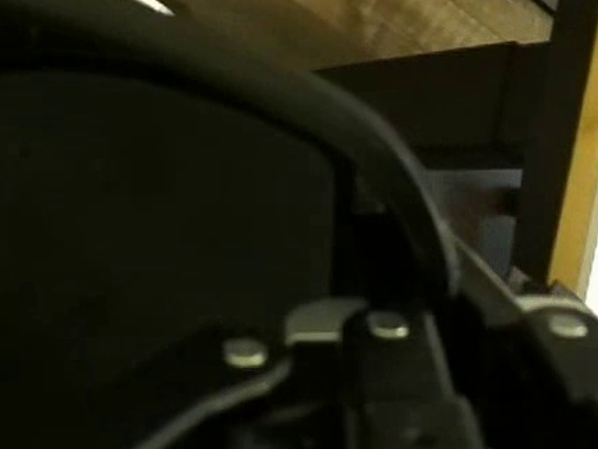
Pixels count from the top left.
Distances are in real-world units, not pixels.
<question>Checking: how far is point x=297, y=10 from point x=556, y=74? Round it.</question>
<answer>It's about 90 cm.</answer>
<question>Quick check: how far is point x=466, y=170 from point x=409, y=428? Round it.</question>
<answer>Straight line: 70 cm.</answer>
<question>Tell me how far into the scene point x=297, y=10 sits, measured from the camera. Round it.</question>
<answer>150 cm or so.</answer>
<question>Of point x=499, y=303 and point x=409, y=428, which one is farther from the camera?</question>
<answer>I think point x=499, y=303.</answer>
